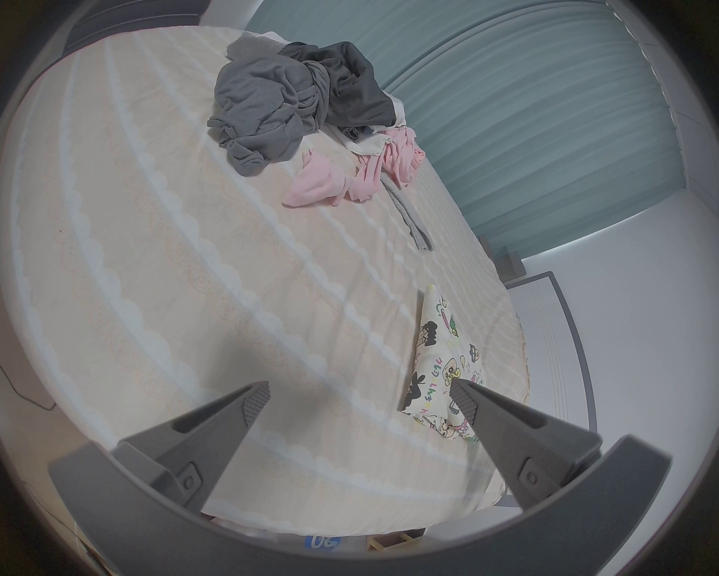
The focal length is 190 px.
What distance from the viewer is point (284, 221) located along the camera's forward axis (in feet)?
0.647

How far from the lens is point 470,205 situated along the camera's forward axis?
1.325m

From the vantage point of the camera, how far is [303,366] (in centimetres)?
16.5

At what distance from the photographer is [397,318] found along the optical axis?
0.925 ft

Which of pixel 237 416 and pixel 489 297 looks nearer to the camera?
pixel 237 416

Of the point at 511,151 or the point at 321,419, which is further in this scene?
the point at 511,151

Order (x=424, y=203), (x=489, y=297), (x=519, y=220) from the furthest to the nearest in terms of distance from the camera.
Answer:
(x=519, y=220) → (x=489, y=297) → (x=424, y=203)

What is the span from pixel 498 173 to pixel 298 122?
4.945ft

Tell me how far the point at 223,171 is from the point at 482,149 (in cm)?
155.2

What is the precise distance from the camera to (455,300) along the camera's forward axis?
19.20 inches

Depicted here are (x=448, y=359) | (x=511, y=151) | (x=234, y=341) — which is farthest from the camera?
(x=511, y=151)

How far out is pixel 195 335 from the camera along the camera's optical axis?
11.3cm

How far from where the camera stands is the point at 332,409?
169 millimetres

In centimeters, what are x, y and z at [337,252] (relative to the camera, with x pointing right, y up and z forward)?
(-2.6, 4.3, 24.1)

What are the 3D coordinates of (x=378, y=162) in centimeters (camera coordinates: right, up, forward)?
(3.9, 24.2, 33.8)

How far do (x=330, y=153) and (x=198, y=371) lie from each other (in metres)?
0.358

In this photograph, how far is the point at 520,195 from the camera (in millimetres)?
1097

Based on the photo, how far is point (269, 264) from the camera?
0.172m

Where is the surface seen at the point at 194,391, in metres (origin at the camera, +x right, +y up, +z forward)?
(-0.115, -0.073, 0.100)

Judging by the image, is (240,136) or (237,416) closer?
(237,416)

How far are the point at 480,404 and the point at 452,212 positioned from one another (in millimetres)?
1023

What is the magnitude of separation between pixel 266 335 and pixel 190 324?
0.198ft

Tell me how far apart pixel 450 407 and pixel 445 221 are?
0.666 meters
